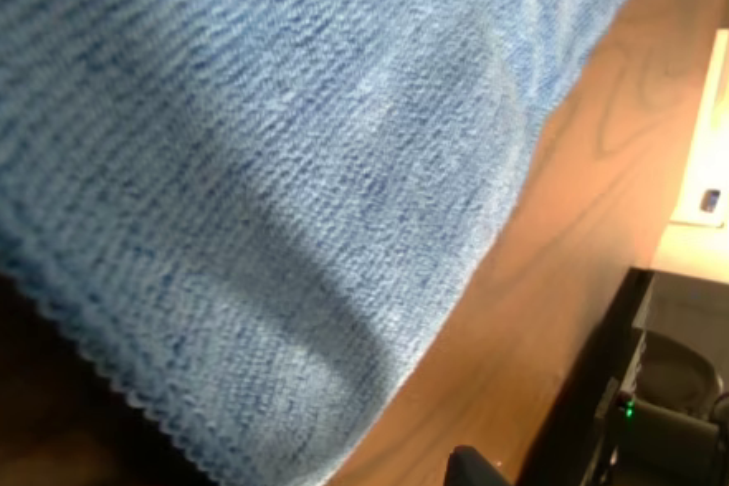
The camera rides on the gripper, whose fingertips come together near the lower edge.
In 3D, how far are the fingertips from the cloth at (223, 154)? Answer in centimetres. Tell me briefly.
The cloth at (223, 154) sits 5.8 centimetres from the gripper's fingertips.

